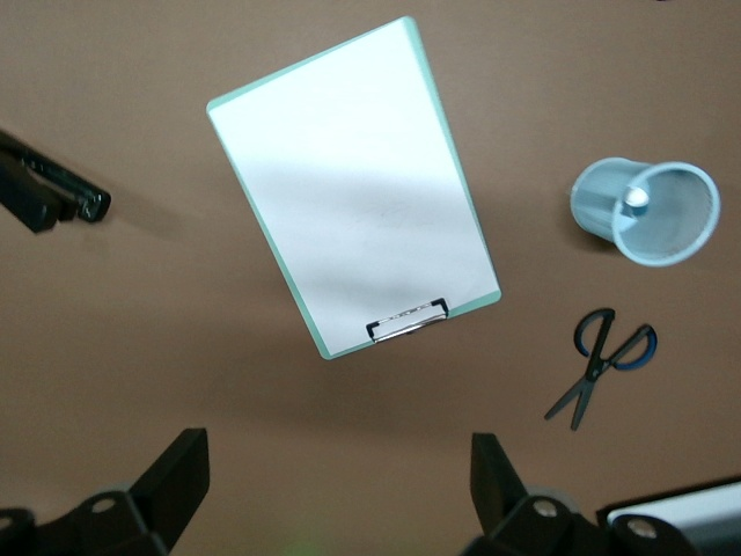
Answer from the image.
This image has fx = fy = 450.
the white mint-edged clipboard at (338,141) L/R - left
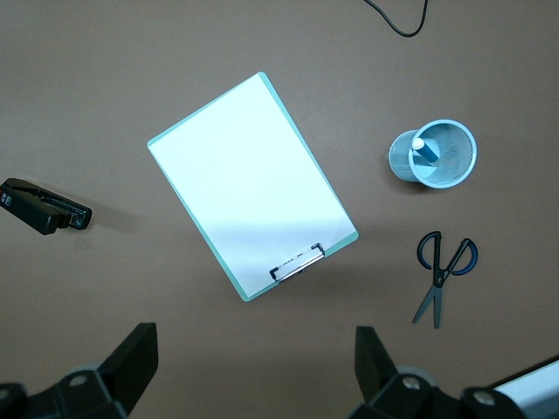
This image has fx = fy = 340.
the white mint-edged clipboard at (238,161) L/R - left
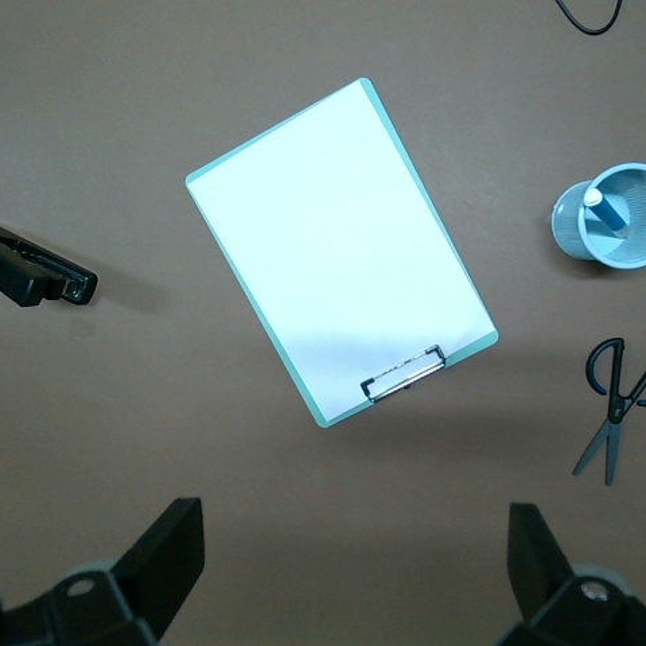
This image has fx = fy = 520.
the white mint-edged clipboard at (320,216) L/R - left
